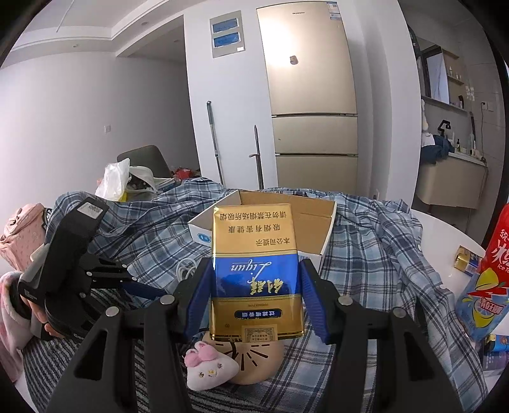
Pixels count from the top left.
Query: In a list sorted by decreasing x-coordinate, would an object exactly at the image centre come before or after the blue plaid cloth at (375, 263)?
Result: after
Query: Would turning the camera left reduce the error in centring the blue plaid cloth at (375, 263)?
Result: no
